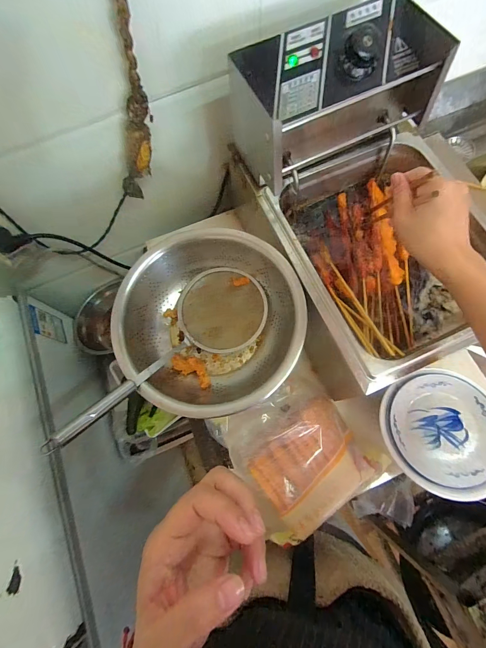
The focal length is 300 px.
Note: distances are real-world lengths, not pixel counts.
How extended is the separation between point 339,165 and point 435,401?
1.262 feet

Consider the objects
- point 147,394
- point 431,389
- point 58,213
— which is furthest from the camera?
point 58,213

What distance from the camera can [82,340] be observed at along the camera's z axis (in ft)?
2.45

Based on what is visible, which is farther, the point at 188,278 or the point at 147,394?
the point at 188,278

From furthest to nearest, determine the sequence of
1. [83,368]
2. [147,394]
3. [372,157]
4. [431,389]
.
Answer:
[83,368], [372,157], [431,389], [147,394]

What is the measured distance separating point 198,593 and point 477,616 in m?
0.72

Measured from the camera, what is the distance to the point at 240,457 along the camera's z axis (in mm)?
430

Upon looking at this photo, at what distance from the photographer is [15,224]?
1.642 feet

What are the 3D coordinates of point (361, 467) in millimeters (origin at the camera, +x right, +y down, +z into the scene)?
(169, 205, 427)

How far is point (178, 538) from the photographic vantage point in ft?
0.62

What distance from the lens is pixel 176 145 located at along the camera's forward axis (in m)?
0.52

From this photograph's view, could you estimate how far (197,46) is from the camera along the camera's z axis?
40.4 centimetres

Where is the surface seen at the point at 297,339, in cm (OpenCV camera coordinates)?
(7.3, 2.1, 40.3)

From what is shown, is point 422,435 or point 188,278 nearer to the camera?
point 422,435

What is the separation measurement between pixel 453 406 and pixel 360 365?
0.18 m

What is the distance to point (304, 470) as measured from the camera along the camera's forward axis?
0.42 meters

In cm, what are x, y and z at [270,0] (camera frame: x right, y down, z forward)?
(3.5, -42.0, 38.9)

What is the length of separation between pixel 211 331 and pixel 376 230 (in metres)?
0.32

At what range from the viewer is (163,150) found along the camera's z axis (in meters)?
0.51

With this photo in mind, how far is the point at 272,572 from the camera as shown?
1.322ft

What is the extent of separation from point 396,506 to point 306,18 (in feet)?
3.41

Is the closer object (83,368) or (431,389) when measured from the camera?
(431,389)

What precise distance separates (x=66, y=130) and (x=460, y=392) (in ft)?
2.27
